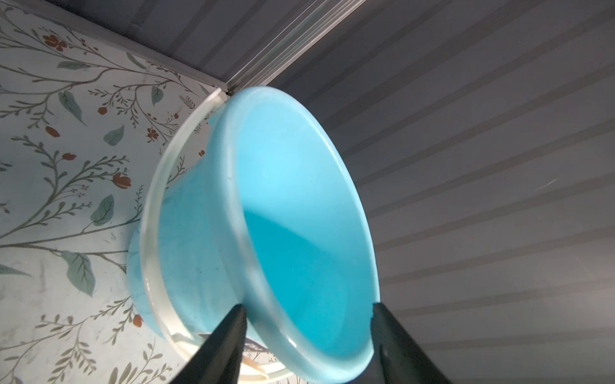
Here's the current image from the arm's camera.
What's the as-the-crow-flies distance from the blue bucket at pixel <299, 199> to point <349, 214>? (in cm) Answer in a sentence.
Answer:
A string stretched from the blue bucket at pixel <299, 199> to point <349, 214> would measure 5.5 cm.
Let me know the depth of point <370, 187>. (in cm) Answer in a sentence.
Answer:
From the lens, point <370, 187> is about 38.7 cm away.
What's the distance from my viewpoint to the blue bucket at pixel <299, 199>? (in cm) Answer in a sentence.
Answer:
Seen from the camera, the blue bucket at pixel <299, 199> lies at a depth of 22.8 cm.
